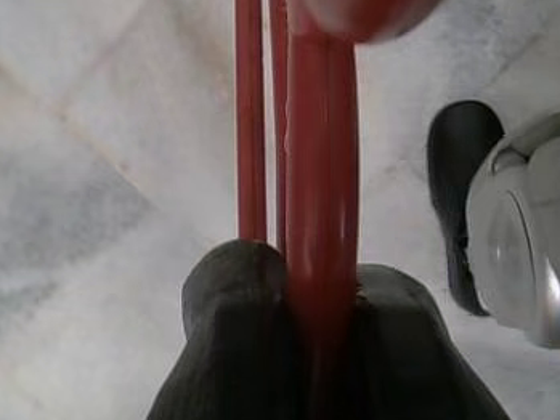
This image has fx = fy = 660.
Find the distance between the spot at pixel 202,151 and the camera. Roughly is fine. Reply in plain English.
The depth of the spot at pixel 202,151 is 64 centimetres.
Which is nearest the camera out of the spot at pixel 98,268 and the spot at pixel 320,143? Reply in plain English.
Of the spot at pixel 98,268 and the spot at pixel 320,143, the shallower in depth is the spot at pixel 320,143.
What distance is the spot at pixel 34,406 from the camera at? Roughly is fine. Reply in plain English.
The spot at pixel 34,406 appears at a camera distance of 71 centimetres.
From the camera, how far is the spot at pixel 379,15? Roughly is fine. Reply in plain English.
The spot at pixel 379,15 has a depth from the camera of 8 centimetres.
